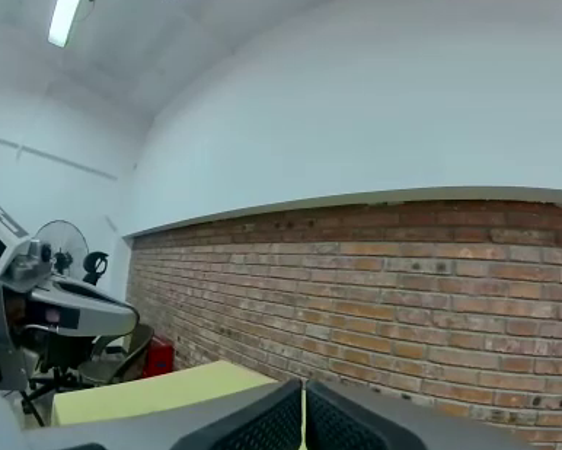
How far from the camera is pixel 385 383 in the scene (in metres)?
0.585

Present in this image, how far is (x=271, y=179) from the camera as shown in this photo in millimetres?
1024

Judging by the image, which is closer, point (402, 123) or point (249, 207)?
point (402, 123)

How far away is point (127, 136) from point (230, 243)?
2.645m

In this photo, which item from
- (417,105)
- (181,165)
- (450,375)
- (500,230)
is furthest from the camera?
(181,165)

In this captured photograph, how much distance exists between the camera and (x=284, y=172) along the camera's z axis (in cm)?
98.6

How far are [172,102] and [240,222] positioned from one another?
2252 mm

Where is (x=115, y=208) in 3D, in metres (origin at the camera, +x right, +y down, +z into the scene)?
(-2.075, -0.286, 2.532)

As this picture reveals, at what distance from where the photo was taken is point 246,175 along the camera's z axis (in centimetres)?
114.5

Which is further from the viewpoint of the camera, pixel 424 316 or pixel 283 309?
pixel 283 309

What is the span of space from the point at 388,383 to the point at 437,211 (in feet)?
2.123

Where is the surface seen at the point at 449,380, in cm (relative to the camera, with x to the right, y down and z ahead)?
(54.4, 47.9, 46.8)

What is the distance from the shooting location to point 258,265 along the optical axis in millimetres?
1116

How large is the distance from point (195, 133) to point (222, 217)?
0.892 metres

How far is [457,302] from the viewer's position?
1.797ft

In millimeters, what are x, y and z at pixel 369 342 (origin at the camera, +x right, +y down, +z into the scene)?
(318, 419, 674)

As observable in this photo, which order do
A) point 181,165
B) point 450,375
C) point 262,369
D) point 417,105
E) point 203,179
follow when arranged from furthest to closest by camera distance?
point 181,165 → point 203,179 → point 262,369 → point 417,105 → point 450,375

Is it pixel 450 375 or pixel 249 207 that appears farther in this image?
pixel 249 207

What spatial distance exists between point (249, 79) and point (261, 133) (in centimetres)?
61.9

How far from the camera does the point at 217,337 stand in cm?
115.9

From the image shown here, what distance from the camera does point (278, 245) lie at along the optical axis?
1.074 meters

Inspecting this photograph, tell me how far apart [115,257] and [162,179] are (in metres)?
1.345

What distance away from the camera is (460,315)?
528 mm
